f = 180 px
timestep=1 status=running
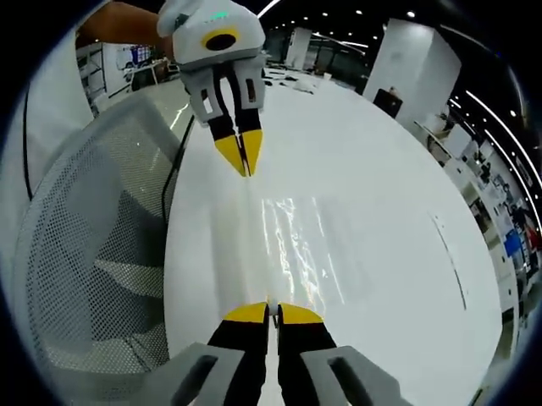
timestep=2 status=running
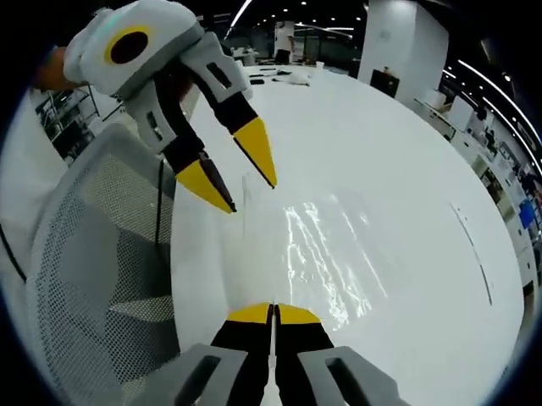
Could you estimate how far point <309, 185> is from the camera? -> 28 centimeters
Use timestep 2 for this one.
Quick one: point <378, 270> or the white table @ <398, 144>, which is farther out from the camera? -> the white table @ <398, 144>
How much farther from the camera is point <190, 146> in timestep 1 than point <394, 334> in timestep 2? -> 18 centimeters
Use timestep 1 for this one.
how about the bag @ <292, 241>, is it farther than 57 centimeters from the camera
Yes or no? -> no
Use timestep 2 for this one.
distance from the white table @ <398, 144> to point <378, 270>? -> 42 centimeters
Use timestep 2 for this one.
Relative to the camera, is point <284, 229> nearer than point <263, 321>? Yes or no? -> no
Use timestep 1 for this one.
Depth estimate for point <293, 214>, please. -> 27 centimeters
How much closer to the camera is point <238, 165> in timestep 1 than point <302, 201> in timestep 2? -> 8 centimeters
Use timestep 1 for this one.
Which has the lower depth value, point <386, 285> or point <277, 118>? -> point <386, 285>
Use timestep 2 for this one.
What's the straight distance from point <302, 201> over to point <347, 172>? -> 12 centimeters
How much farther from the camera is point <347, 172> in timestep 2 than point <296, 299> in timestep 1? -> 11 centimeters
